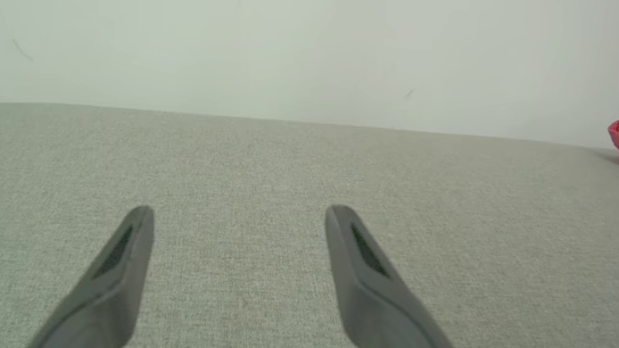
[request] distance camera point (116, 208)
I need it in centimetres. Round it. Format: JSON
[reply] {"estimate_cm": 27}
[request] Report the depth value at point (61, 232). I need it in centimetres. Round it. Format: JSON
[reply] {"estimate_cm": 24}
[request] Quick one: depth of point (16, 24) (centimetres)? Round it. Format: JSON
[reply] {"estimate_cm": 50}
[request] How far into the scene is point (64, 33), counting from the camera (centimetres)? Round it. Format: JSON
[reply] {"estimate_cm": 52}
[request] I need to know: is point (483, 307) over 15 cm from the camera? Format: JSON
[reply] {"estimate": true}
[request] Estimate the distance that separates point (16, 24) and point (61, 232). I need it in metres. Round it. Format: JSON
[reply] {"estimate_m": 0.41}
